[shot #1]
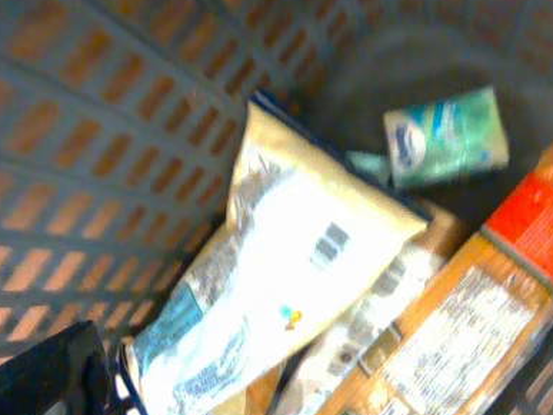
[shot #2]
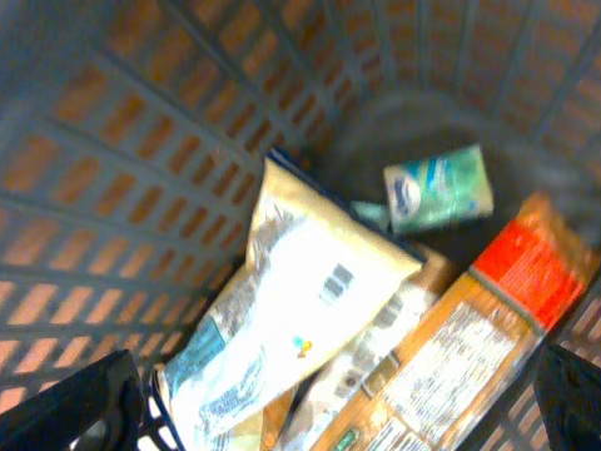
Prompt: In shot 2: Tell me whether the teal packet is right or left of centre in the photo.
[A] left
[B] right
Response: [B]

